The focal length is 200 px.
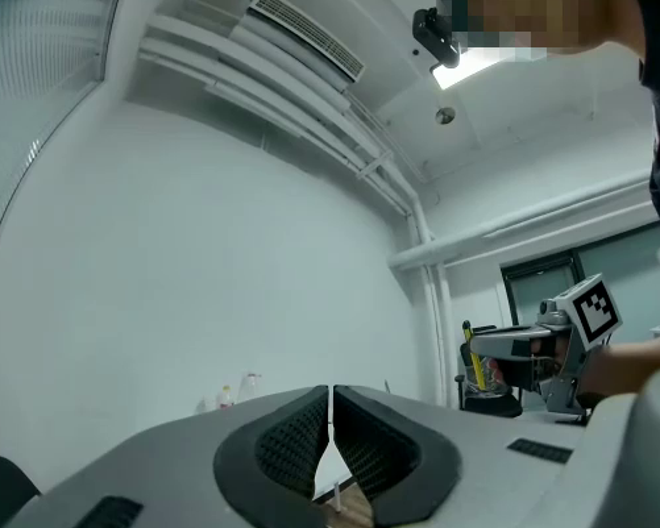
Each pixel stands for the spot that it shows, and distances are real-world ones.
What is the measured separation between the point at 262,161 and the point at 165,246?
3.411 feet

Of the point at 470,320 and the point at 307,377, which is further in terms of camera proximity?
the point at 470,320

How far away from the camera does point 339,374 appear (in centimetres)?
131.8

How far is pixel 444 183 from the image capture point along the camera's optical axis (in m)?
2.443

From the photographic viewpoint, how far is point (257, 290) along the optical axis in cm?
112.6

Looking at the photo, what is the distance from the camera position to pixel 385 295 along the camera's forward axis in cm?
212.1

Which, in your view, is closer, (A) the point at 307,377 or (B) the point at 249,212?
(A) the point at 307,377

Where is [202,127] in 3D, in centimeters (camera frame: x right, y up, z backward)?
(-93.2, 104.5, -120.0)

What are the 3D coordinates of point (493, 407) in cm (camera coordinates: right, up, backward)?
(164.4, -137.2, -132.3)

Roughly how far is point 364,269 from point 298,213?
0.852 metres

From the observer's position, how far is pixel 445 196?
2.387m

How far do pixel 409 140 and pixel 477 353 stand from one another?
281.3 centimetres

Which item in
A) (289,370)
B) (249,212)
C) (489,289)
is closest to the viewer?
(289,370)

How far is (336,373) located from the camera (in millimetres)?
1308

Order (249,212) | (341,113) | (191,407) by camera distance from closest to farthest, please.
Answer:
1. (191,407)
2. (249,212)
3. (341,113)

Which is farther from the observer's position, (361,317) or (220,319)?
(361,317)

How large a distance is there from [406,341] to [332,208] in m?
1.726

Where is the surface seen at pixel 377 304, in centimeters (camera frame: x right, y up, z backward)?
(48.4, -41.0, -195.2)

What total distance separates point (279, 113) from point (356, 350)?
2.008m

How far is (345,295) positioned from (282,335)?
69.6 cm

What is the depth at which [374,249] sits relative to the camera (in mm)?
2273

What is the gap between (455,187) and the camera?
7.659 feet

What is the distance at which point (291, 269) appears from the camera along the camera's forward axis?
136.0 cm
